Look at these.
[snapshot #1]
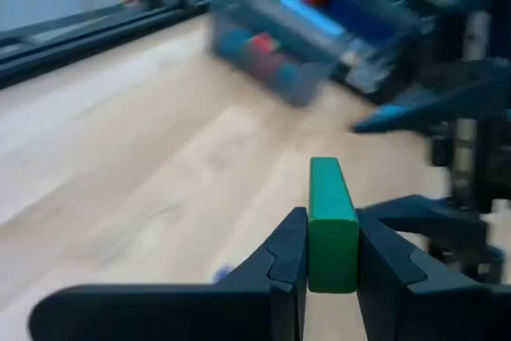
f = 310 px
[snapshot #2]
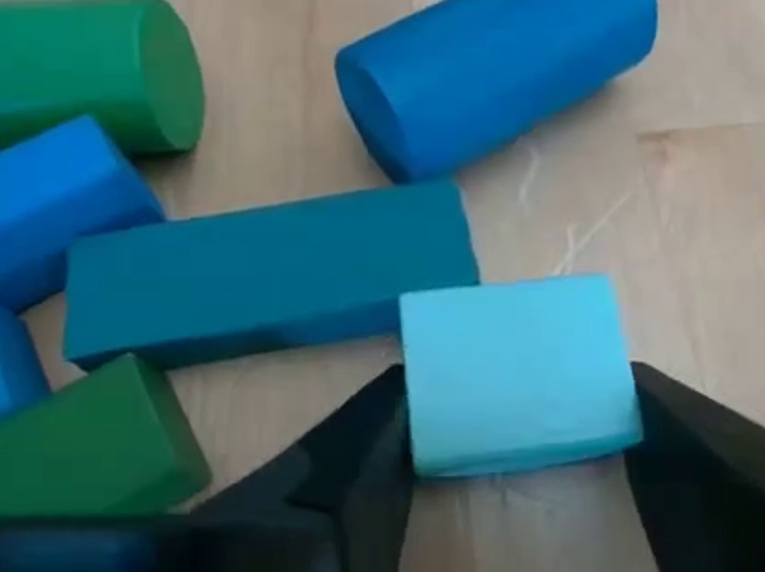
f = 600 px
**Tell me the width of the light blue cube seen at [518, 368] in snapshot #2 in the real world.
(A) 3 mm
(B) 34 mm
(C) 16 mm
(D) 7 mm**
(B)

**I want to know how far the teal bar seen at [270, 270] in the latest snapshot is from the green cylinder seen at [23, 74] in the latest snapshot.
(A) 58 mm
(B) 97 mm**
(A)

